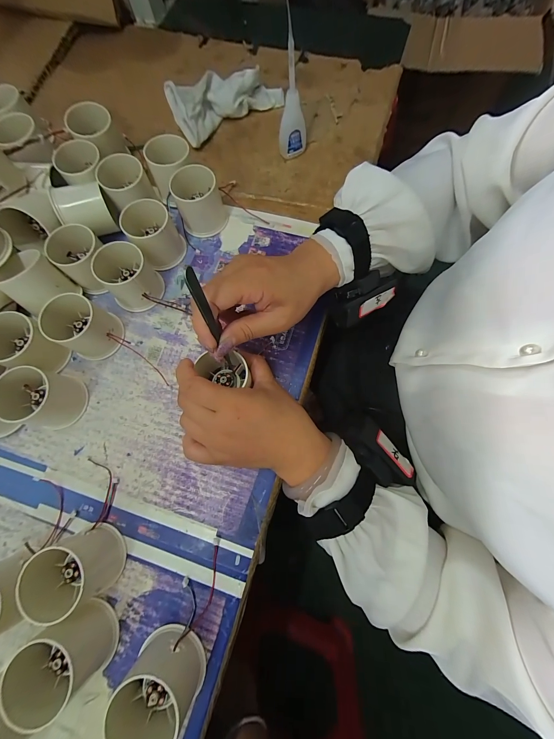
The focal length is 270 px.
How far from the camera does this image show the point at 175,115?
1.213 ft

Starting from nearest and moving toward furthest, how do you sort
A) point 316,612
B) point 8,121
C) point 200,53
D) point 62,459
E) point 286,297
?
1. point 286,297
2. point 62,459
3. point 8,121
4. point 200,53
5. point 316,612

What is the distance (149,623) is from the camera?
231 millimetres

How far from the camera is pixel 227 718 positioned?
42.9 cm

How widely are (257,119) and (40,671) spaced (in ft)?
2.079

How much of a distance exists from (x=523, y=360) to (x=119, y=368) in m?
0.348

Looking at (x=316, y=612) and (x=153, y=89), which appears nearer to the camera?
(x=153, y=89)

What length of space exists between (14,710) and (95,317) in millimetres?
303

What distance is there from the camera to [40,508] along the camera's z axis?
0.259 metres

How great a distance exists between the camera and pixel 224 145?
1.243 feet

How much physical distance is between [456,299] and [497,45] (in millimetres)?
1101

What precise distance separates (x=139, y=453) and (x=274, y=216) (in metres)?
0.312

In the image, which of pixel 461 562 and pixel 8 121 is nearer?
pixel 461 562

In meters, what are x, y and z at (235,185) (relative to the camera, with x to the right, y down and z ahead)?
(-0.054, -0.237, 0.356)

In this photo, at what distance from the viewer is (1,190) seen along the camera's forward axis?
27.0 centimetres

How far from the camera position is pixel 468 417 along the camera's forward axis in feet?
0.628

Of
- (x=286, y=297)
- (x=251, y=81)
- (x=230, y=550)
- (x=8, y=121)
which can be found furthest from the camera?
(x=251, y=81)

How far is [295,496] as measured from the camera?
0.765ft

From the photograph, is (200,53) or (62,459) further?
(200,53)

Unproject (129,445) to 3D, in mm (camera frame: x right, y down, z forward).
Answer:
(-149, 77, 274)

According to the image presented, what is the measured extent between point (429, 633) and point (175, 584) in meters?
0.212

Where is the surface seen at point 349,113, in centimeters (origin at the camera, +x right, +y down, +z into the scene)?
(10.0, -35.4, 38.3)

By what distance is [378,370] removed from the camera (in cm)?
36.1
